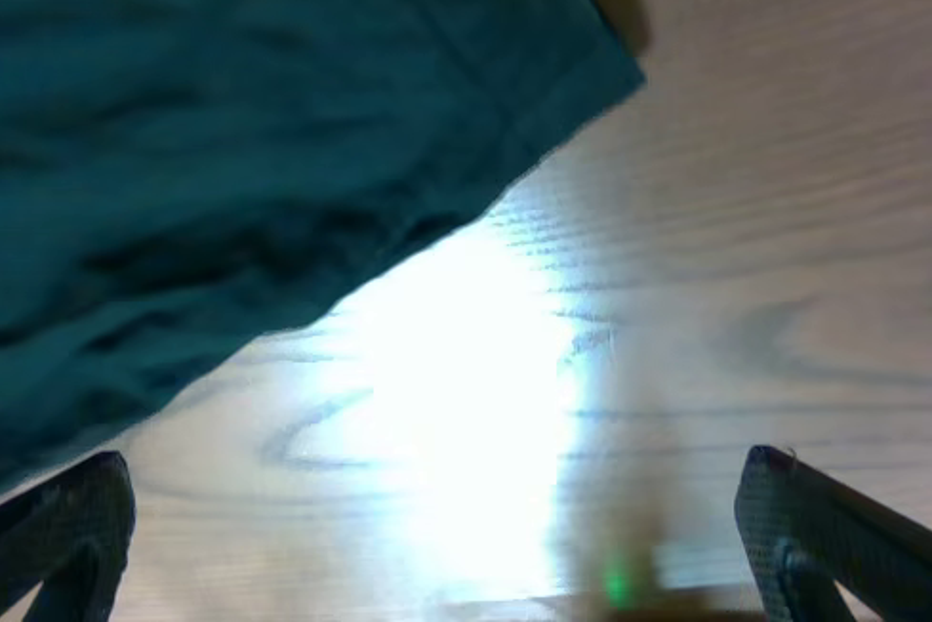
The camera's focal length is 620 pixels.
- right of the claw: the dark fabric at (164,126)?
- nope
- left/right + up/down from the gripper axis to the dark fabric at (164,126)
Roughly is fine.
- 11 centimetres left; 2 centimetres up
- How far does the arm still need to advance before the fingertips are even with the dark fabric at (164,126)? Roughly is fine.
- 18 centimetres
